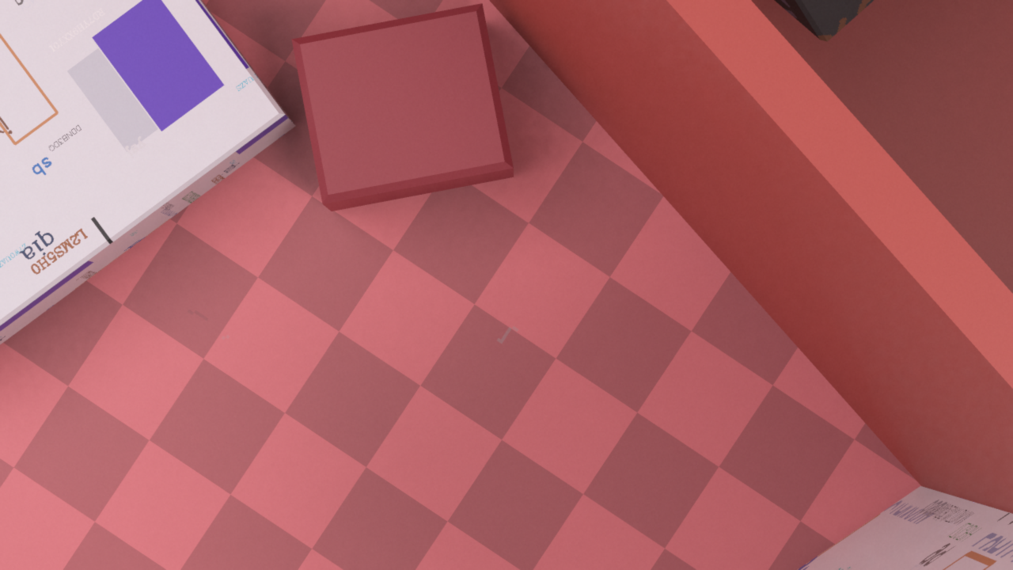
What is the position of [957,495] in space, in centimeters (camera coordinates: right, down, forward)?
(8.1, 3.8, 53.9)

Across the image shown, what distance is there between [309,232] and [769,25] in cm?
23.2

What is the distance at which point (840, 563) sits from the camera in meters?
0.555

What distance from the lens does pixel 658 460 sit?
1.931ft

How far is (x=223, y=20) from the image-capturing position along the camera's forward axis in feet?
1.939

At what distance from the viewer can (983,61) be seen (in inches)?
23.13

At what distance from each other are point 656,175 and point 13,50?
0.123m

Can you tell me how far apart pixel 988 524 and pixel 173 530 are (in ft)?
0.582

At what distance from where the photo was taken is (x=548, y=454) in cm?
58.9

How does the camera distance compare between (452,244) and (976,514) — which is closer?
(976,514)

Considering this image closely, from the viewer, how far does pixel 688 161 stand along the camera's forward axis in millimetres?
497

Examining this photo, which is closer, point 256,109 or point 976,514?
point 976,514

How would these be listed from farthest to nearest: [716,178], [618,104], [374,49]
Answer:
[374,49] → [618,104] → [716,178]

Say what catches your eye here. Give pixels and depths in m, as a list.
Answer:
- block (403,108): 0.560 m

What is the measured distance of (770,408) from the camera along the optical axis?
1.931 feet

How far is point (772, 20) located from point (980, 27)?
4.1 cm

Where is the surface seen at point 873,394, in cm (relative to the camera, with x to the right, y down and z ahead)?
(6.5, 1.9, 53.0)

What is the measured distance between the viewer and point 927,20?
0.588 m
